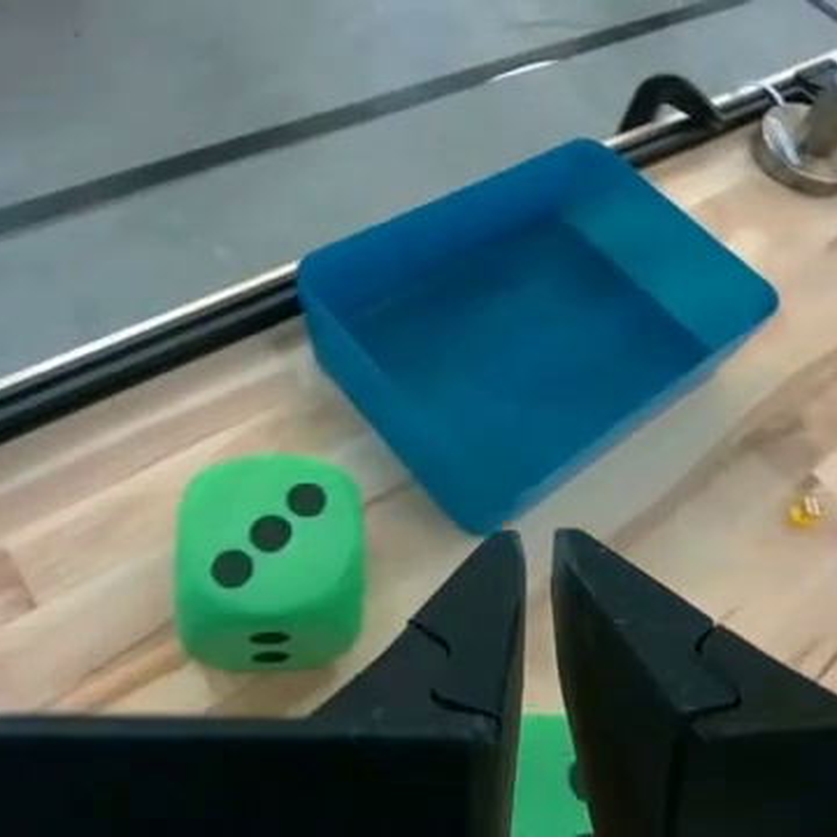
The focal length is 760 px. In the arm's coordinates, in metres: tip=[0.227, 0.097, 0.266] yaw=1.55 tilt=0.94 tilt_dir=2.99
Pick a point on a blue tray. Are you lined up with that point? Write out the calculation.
Blue tray: pixel (524, 312)
Where the gripper would land, going straight down: (386, 802)
Error right in the picture ~ 0.076 m
Error up in the picture ~ 0.304 m
Picture right, in the arm's axes = (cos(yaw), sin(yaw)) = (cos(1.55), sin(1.55)) = (0.021, 1.000)
Picture up, in the arm's axes = (-sin(yaw), cos(yaw)) = (-1.000, 0.021)
Move = error right * picture right + error up * picture up = 0.076 * (0.021, 1.000) + 0.304 * (-1.000, 0.021) = (-0.302, 0.082) m
Goal = tip + move = (0.227, 0.097) + (-0.302, 0.082) = (-0.075, 0.179) m
Length of the move = sqrt((-0.302)**2 + 0.082**2) = 0.313 m
Lined up (within 0.02 m)? 0.313 >= 0.02, so no
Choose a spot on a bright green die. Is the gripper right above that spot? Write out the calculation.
Bright green die: pixel (270, 542)
Where the gripper would land, going straight down: (386, 802)
Error right in the picture ~ -0.061 m
Error up in the picture ~ 0.089 m
Picture right, in the arm's axes = (cos(yaw), sin(yaw)) = (cos(1.55), sin(1.55)) = (0.021, 1.000)
Picture up, in the arm's axes = (-sin(yaw), cos(yaw)) = (-1.000, 0.021)
Move = error right * picture right + error up * picture up = -0.061 * (0.021, 1.000) + 0.089 * (-1.000, 0.021) = (-0.090, -0.059) m
Goal = tip + move = (0.227, 0.097) + (-0.090, -0.059) = (0.137, 0.038) m
Length of the move = sqrt((-0.090)**2 + (-0.059)**2) = 0.108 m
Lined up (within 0.02 m)? 0.108 >= 0.02, so no
